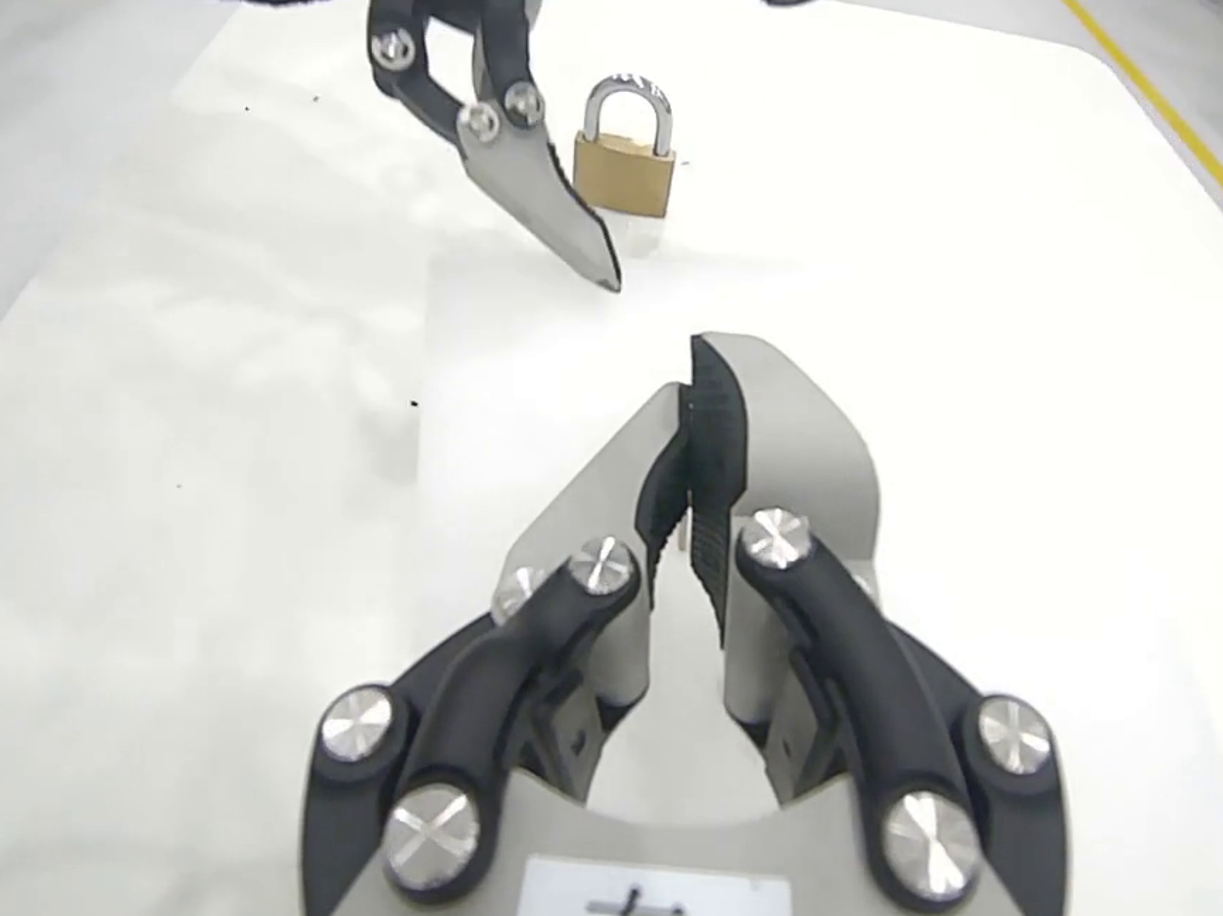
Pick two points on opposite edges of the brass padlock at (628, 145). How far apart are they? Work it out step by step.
Real span ~ 4.4 cm
Endpoints: (574, 138), (674, 152)
Span in pixels = sqrt((674 - 574)**2 + (152 - 138)**2) = 101 px
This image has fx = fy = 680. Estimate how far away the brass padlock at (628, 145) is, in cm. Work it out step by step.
Distance = focal length * real span / span in pixels = 680 * 4.4 / 101 = 29.6 cm
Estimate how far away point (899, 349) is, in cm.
28.1
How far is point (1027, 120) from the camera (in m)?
0.423
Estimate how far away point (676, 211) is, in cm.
32.0
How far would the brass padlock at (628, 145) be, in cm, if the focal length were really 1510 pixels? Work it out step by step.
Distance = focal length * real span / span in pixels = 1510 * 4.4 / 101 = 65.8 cm
